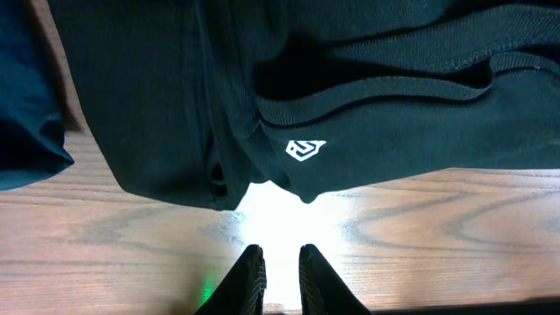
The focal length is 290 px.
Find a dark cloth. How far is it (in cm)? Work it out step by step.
Pixel: (33, 156)
Edges: (36, 29), (36, 180)
Span in pixels = 180 - 29 = 151 px
Real span ≈ 7.3 cm
Depth = focal length * real span / span in pixels = 290 * 7.3 / 151 = 14.0 cm
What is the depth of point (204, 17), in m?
0.125
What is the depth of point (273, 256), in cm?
26.1
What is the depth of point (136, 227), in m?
0.225
